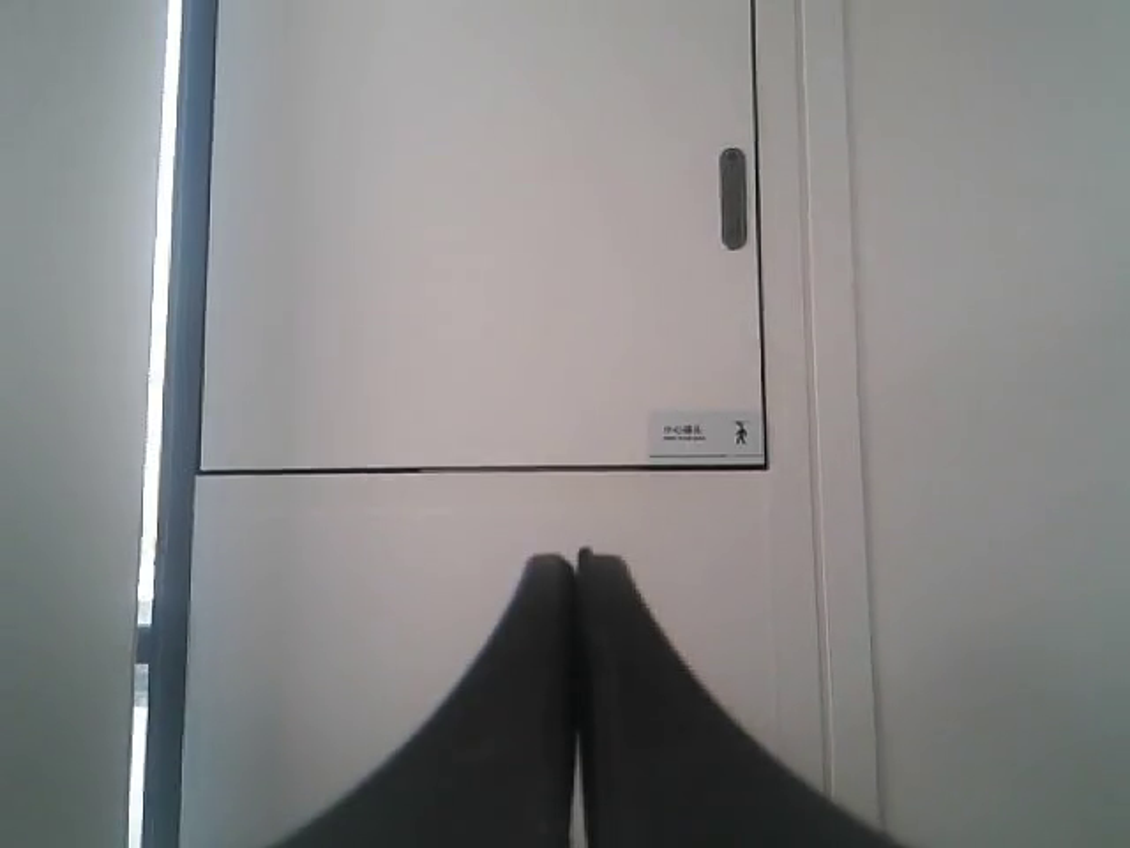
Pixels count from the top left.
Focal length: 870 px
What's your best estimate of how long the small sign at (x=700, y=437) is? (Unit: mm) 147
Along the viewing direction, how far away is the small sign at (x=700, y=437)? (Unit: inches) 44.1
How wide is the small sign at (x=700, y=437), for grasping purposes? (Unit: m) 0.068
